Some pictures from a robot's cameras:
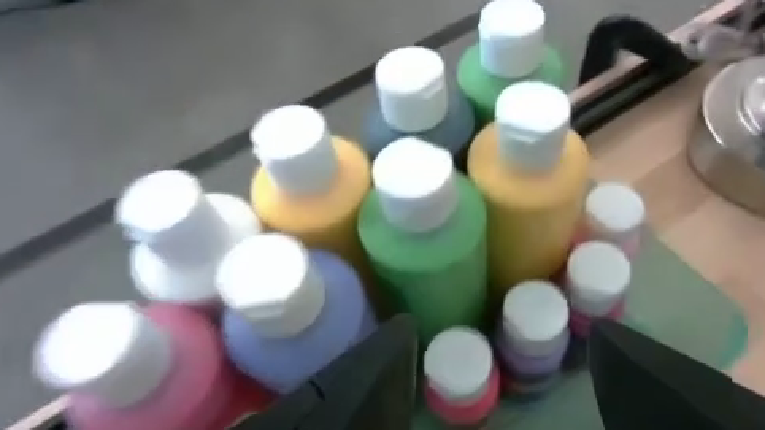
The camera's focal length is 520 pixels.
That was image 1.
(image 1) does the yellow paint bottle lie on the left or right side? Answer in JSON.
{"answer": "right"}
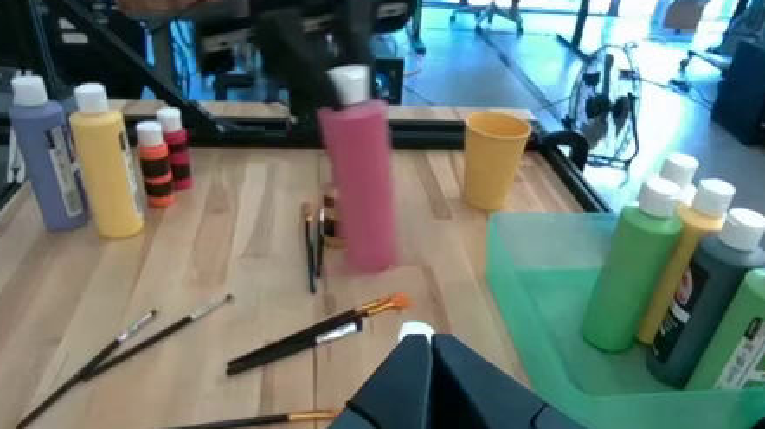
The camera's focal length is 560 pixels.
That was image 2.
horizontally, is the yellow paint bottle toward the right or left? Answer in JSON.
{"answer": "left"}
